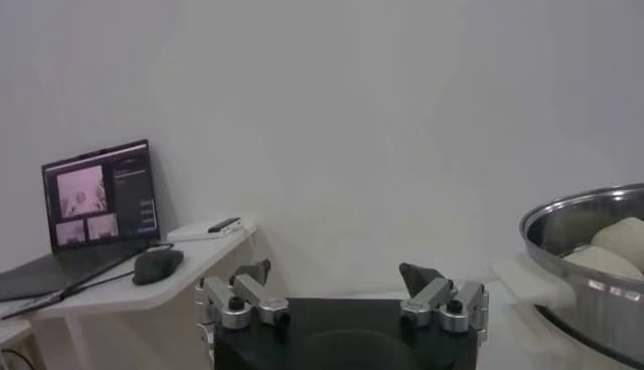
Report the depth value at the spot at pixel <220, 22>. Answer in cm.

Close to 74.4 cm.

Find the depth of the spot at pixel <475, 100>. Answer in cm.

It's about 64.1 cm away.

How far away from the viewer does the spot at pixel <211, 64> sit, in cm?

Roughly 76.5 cm.

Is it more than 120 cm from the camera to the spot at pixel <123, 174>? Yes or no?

no

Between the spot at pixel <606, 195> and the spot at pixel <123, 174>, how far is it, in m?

Close to 0.978 m.

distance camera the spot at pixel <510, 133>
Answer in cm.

Depth: 63.4 cm.

